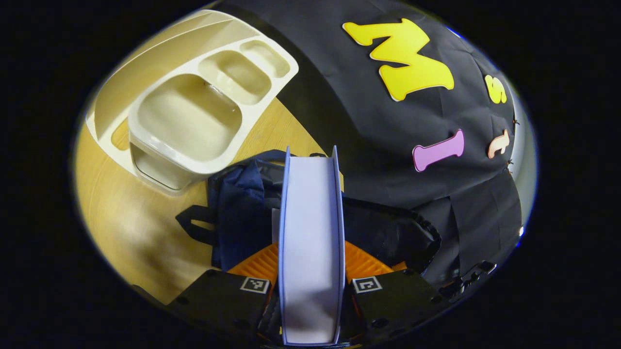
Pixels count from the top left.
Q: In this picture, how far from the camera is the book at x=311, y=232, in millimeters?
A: 101 mm
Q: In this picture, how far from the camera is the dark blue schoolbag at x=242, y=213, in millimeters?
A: 223 mm
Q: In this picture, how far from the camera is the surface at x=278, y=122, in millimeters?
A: 424 mm
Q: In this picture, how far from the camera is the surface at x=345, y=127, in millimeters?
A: 491 mm
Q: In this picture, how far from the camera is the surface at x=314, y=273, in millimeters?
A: 84 mm
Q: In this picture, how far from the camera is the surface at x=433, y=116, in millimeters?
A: 372 mm
